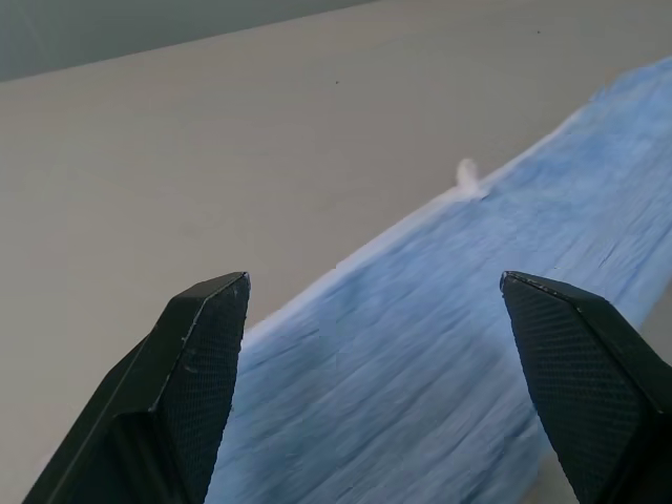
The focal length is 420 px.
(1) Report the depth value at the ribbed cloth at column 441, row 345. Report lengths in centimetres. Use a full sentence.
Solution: The ribbed cloth at column 441, row 345 appears at a camera distance of 13.9cm.
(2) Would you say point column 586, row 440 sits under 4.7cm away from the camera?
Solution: No
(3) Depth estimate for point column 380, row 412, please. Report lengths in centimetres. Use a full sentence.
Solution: Point column 380, row 412 has a depth from the camera of 12.4cm.
